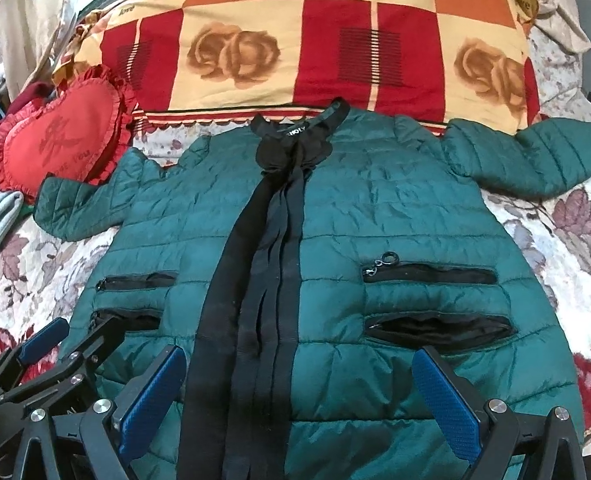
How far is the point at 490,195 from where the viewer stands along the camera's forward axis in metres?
0.289

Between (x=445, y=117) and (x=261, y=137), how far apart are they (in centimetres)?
34.2

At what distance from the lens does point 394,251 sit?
0.656 feet

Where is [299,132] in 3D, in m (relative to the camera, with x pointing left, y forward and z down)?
(-0.007, 0.434, -0.185)

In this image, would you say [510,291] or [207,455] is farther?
[510,291]

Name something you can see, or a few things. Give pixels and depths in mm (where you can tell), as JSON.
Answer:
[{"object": "green quilted jacket", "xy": [380, 224], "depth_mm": 224}, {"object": "black zipper band", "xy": [257, 311]}, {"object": "checked rose-print quilt", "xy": [315, 45], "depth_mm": 419}]

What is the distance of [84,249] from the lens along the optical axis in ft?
1.214

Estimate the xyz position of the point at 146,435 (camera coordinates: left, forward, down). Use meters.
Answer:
(0.048, 0.059, 0.060)

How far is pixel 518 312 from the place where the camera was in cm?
14.1

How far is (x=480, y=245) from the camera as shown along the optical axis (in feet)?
0.623

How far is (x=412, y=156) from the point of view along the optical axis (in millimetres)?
322

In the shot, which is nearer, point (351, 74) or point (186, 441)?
point (186, 441)

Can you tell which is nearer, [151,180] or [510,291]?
[510,291]

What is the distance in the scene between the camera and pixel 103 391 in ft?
0.497

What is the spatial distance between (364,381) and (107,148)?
26.70 inches

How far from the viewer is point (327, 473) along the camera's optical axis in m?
0.108

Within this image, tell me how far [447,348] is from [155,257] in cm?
27.0
